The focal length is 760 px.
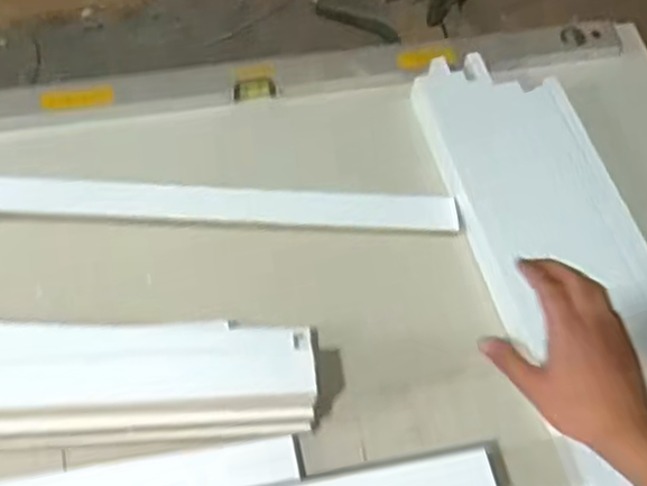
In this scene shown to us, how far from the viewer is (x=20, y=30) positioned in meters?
2.025

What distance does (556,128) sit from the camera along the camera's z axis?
92.7 centimetres

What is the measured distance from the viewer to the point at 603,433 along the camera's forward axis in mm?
616

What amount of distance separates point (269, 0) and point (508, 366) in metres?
1.706

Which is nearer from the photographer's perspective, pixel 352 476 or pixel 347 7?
pixel 352 476

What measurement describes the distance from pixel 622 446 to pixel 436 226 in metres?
0.364

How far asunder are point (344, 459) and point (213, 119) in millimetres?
445

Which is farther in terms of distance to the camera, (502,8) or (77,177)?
(502,8)

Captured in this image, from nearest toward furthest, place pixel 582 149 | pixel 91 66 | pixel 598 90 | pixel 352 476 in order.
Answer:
pixel 352 476, pixel 582 149, pixel 598 90, pixel 91 66

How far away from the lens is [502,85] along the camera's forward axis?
95.5 cm

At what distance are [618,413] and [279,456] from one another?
0.315m

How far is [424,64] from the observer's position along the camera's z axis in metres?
0.992

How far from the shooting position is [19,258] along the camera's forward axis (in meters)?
0.887

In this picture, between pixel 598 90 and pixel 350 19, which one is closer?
pixel 598 90

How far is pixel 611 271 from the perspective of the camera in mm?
852

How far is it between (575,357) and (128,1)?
178.2 cm

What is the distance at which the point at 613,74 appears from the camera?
3.393 ft

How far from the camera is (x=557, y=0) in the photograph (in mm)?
2084

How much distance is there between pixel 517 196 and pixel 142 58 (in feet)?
4.348

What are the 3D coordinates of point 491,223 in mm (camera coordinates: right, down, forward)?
(195, -23, 902)

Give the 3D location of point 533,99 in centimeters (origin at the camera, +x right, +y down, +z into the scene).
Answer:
(25.6, -17.7, 94.3)

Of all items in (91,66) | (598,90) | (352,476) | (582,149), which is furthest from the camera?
(91,66)

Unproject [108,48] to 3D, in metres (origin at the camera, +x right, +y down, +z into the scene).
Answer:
(-0.577, -0.521, 1.985)
